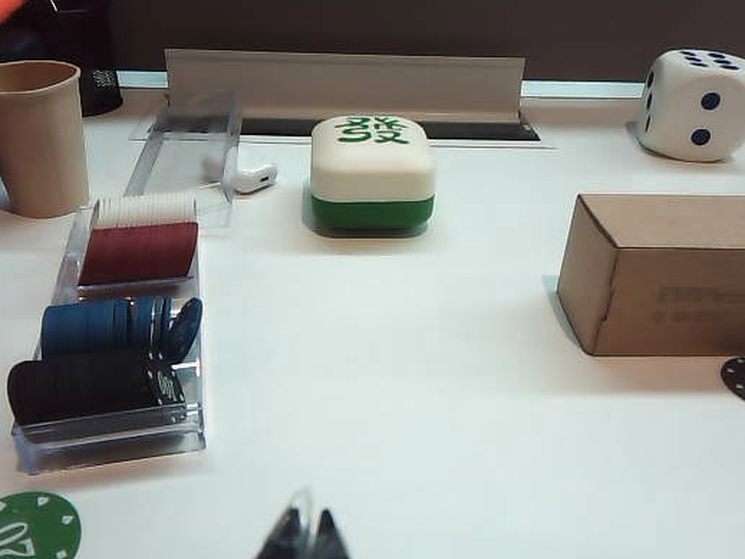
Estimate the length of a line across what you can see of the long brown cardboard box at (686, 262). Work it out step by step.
Physical size ≈ 8.8 cm
Opposite edges: (686, 356), (687, 196)
Size in the image = √((687 − 686)² + (356 − 196)²) = 160 px
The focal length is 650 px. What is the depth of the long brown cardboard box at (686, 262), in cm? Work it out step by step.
Distance from the camera = focal length × physical size ÷ size in the image = 650 × 8.8 ÷ 160 = 35.8 cm
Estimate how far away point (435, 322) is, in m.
0.38
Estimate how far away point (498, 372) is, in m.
0.34
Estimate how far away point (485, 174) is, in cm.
55.6
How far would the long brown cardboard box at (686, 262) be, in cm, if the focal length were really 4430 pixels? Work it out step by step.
Distance from the camera = focal length × physical size ÷ size in the image = 4430 × 8.8 ÷ 160 = 243.7 cm
